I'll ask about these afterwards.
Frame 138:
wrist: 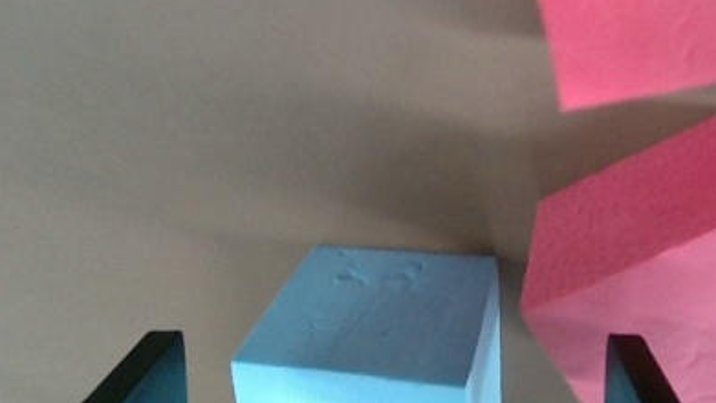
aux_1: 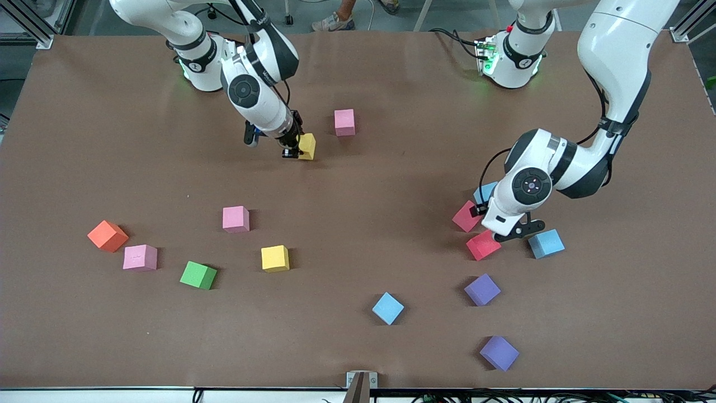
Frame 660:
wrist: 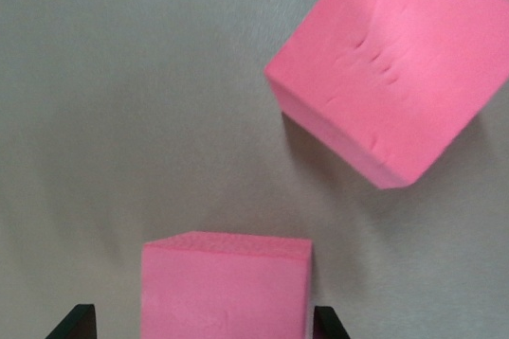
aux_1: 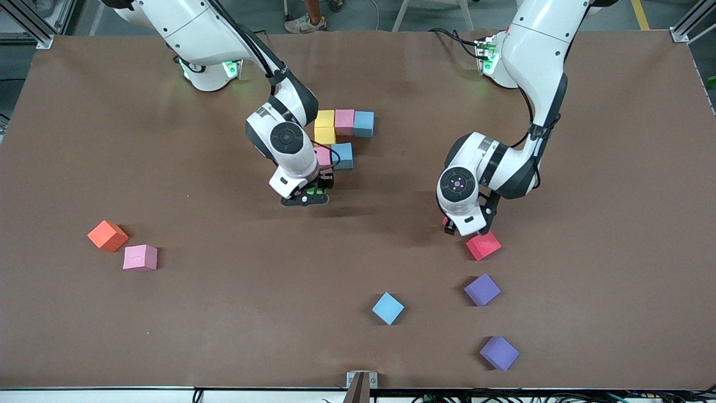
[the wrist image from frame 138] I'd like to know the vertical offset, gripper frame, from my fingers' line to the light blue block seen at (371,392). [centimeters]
1 cm down.

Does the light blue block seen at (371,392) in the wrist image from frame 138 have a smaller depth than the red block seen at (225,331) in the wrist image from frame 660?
Nope.

